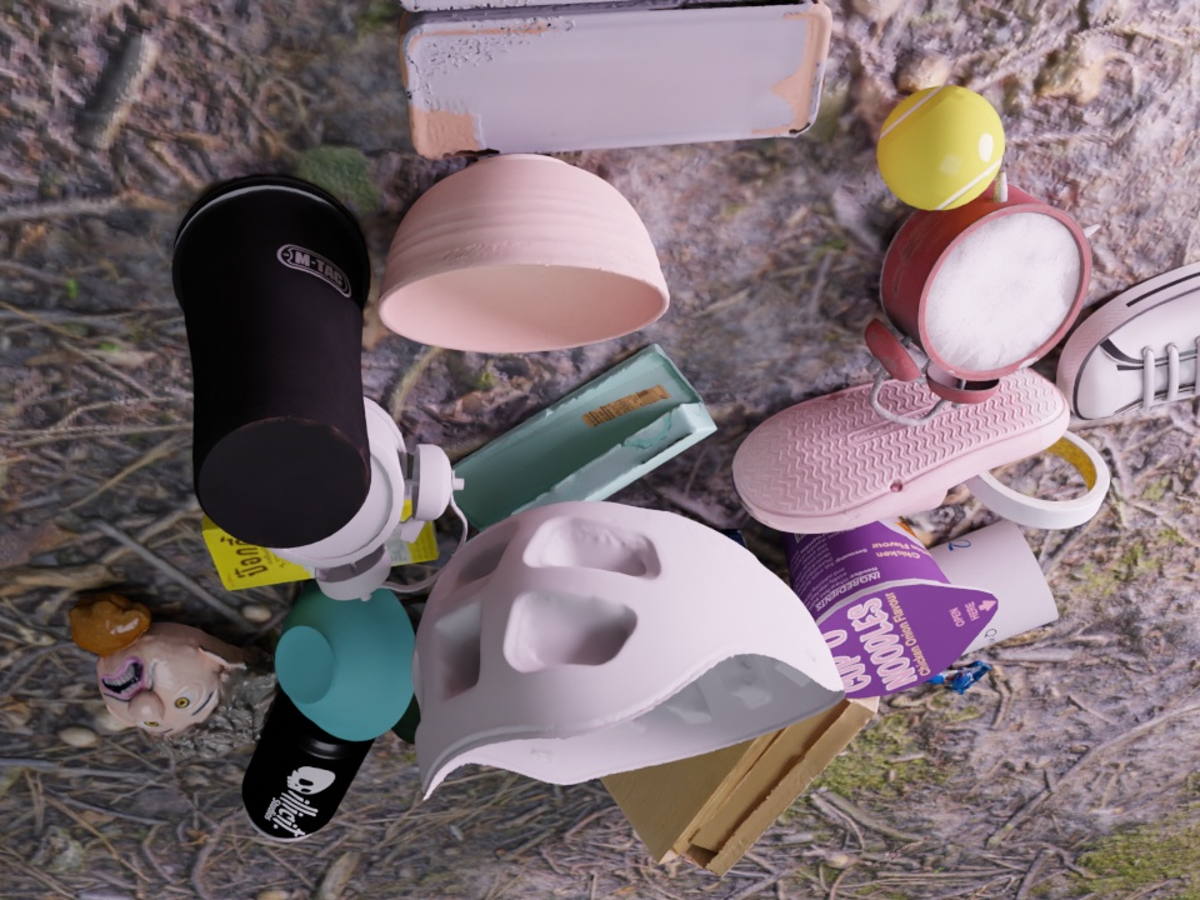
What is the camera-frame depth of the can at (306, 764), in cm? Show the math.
Opposite edges: (318, 726), (262, 833)
Actual size across the view ≈ 9.5 cm
Apparent size = √((318 − 262)² + (833 − 726)²) = 121 px
Focal length ≈ 1150 px
Depth = focal length × actual size ÷ apparent size = 1150 × 9.5 ÷ 121 = 90.3 cm
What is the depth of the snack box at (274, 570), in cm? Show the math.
Opposite edges: (208, 550), (438, 556)
Actual size across the view ≈ 15.6 cm
Apparent size = √((438 − 208)² + (556 − 550)²) = 230 px
Depth = focal length × actual size ÷ apparent size = 1150 × 15.6 ÷ 230 = 78.0 cm
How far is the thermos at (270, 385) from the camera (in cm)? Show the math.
Opposite edges: (270, 175), (272, 548)
Actual size across the view ≈ 18.3 cm
Apparent size = √((272 − 270)² + (548 − 175)²) = 373 px
Depth = focal length × actual size ÷ apparent size = 1150 × 18.3 ÷ 373 = 56.4 cm
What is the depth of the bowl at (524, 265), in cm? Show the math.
Opposite edges: (381, 287), (668, 287)
Actual size across the view ≈ 15.1 cm
Apparent size = 668 − 381 = 287 px
Depth = focal length × actual size ÷ apparent size = 1150 × 15.1 ÷ 287 = 60.5 cm
